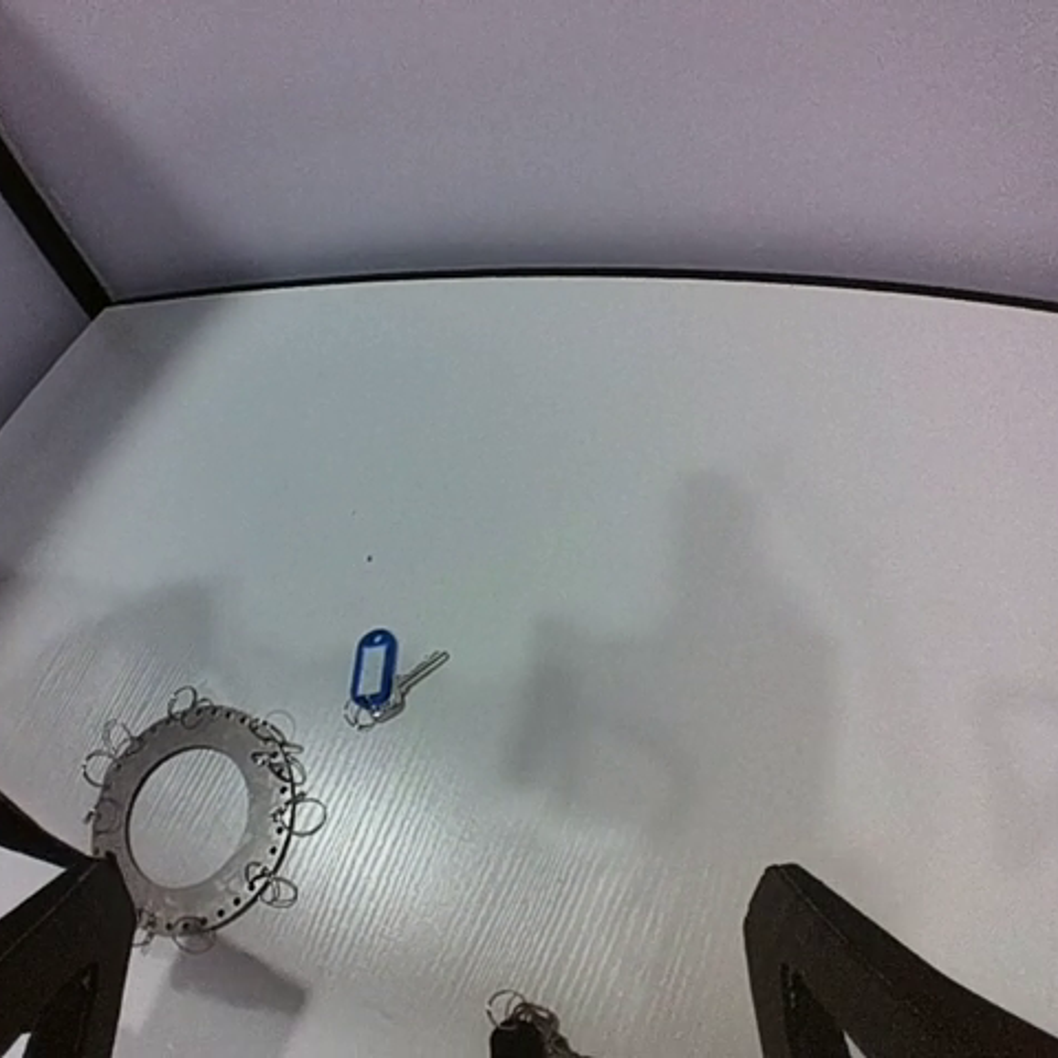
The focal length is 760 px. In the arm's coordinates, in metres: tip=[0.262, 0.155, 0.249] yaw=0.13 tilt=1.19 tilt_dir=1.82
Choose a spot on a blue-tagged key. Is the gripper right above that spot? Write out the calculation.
Blue-tagged key: at (375, 660)
Spot straight below the gripper: (611, 1021)
Offset right in the image ≈ -0.109 m
Offset up in the image ≈ 0.200 m
Image right, in the arm's axes = (cos(yaw), sin(yaw)) = (cos(0.13), sin(0.13)) = (0.992, 0.130)
Image up, in the arm's axes = (-sin(yaw), cos(yaw)) = (-0.130, 0.992)
Move = offset right × image right + offset up × image up = -0.109 × (0.992, 0.130) + 0.200 × (-0.130, 0.992) = (-0.134, 0.184) m
New position = tip + move = (0.262, 0.155) + (-0.134, 0.184) = (0.128, 0.339) m
Distance to move = √((-0.134)² + 0.184²) = 0.228 m
Lined up (within 0.02 m)? 0.228 ≥ 0.02, so no
